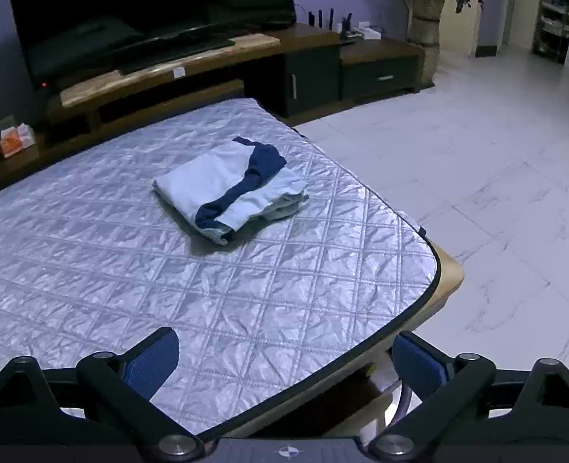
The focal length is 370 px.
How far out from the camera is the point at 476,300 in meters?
0.795

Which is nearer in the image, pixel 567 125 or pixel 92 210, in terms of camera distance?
pixel 92 210

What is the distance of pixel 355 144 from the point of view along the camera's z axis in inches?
52.14

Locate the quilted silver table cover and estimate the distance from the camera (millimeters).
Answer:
[92, 266], 435 millimeters

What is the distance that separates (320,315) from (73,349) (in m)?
0.283

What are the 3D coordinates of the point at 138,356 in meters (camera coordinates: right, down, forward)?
(-0.043, 0.036, 0.095)

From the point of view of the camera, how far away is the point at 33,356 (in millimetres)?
335

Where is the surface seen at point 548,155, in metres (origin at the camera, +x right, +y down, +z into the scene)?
(1.180, -0.360, 1.298)

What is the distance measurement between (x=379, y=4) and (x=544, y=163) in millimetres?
1130

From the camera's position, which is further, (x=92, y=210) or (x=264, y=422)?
(x=92, y=210)

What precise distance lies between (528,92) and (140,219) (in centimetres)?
241.7

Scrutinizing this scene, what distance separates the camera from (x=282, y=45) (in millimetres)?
1166

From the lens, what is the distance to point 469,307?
0.781 meters

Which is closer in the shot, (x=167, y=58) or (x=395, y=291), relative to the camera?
(x=395, y=291)

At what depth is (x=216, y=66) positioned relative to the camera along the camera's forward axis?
43.31 inches

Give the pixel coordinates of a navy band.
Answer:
[233, 194]

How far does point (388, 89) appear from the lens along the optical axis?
61.70 inches

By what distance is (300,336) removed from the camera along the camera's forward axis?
36.1 centimetres

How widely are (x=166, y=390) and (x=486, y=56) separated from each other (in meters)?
3.011
